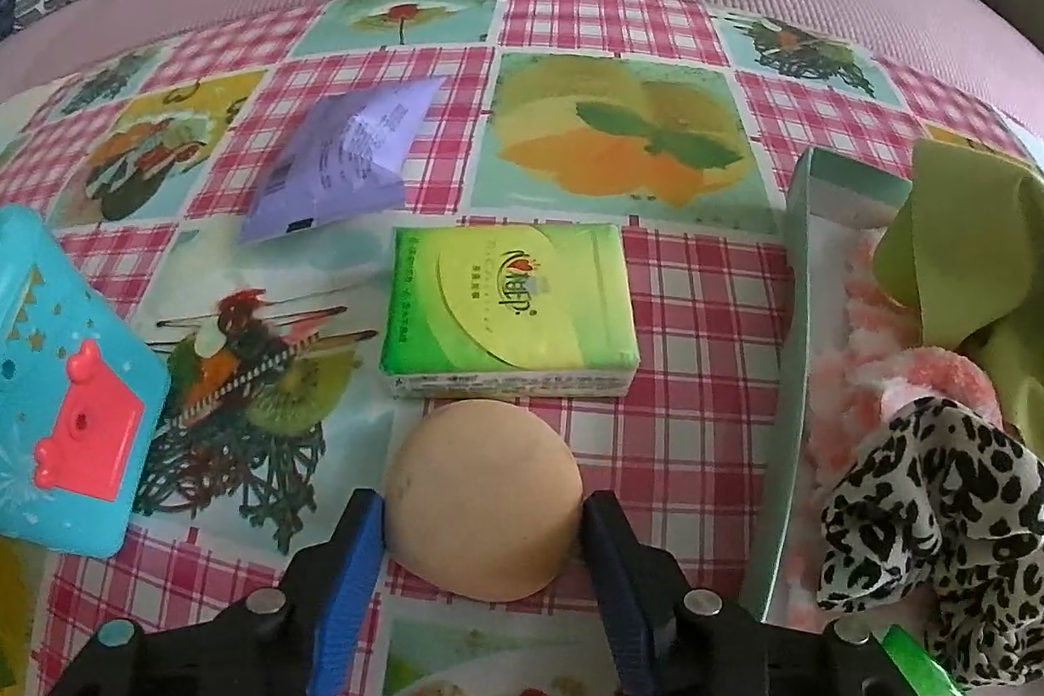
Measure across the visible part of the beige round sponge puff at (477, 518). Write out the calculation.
Physical size ≈ 4.7 cm
Edges: (456, 594), (510, 404)
Size in pixels = √((510 - 456)² + (594 - 404)²) = 198 px
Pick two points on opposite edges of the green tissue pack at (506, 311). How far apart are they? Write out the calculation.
Physical size ≈ 6.2 cm
Edges: (387, 311), (633, 311)
Size in pixels = 633 - 387 = 246 px
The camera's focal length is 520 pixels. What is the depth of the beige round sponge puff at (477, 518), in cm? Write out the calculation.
Distance from the camera = focal length · physical size / size in pixels = 520 · 4.7 / 198 = 12.3 cm
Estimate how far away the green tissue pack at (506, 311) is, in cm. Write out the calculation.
Distance from the camera = focal length · physical size / size in pixels = 520 · 6.2 / 246 = 13.1 cm
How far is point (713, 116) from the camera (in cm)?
19.7
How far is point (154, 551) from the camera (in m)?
0.131
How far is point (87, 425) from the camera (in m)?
0.112
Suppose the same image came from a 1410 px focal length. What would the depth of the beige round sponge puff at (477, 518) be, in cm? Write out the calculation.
Distance from the camera = focal length · physical size / size in pixels = 1410 · 4.7 / 198 = 33.5 cm
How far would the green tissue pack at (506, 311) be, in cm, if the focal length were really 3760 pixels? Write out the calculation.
Distance from the camera = focal length · physical size / size in pixels = 3760 · 6.2 / 246 = 94.8 cm
